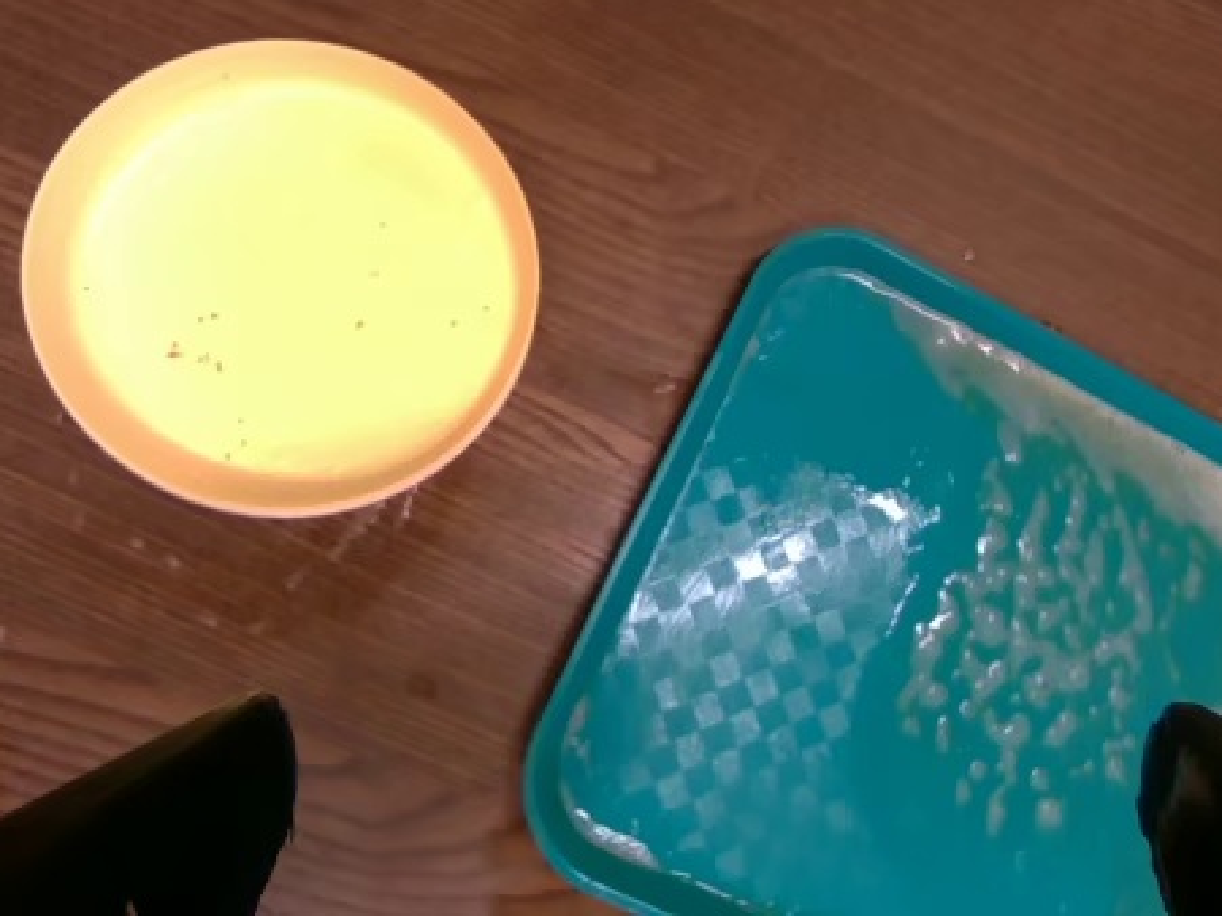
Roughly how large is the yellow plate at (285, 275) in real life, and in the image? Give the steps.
Physical size: about 18.7 cm
Opposite edges: (23, 279), (540, 279)
Apparent size = 540 - 23 = 517 px
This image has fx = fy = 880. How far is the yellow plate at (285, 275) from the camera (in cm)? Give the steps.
Depth = focal length * physical size / apparent size = 880 * 18.7 / 517 = 31.8 cm
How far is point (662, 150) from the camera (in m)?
0.41
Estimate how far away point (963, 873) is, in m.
0.38
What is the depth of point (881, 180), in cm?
43.1
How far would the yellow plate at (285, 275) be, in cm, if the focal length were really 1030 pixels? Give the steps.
Depth = focal length * physical size / apparent size = 1030 * 18.7 / 517 = 37.3 cm
